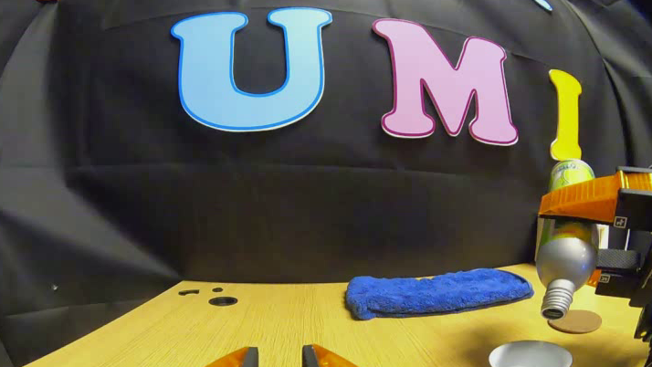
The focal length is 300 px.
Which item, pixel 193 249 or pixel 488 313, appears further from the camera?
pixel 193 249

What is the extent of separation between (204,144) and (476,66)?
25.60 inches

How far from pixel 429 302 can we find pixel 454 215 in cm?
26.9

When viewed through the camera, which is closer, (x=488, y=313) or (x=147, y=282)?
(x=488, y=313)

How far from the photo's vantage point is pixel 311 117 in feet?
1.826

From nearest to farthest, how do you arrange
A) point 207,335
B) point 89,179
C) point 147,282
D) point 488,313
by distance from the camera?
point 207,335 → point 488,313 → point 89,179 → point 147,282

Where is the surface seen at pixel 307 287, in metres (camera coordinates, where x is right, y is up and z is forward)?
(-0.035, -0.251, 0.589)

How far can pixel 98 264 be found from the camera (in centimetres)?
46.7

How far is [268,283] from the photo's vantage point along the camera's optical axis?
0.597 m

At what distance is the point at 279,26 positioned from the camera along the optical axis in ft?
1.743

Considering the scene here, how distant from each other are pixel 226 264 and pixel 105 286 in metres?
0.292

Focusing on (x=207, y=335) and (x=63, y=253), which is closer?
(x=207, y=335)

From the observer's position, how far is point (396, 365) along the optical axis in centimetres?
26.0

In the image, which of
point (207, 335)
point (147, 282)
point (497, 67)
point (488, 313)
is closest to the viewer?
point (207, 335)

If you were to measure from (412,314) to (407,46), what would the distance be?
0.600 meters

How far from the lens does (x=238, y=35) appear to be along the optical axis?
51.7 cm

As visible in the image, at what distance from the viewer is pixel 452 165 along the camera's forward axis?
1.998ft

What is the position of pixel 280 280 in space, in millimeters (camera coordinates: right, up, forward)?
(-95, -239, 597)

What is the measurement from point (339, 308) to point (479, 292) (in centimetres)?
25.7

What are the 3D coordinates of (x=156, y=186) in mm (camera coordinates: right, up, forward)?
(-342, 0, 524)

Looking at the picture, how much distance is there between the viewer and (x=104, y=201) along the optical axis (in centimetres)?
49.7

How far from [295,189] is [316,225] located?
0.096 m

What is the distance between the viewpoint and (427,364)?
25.6 centimetres
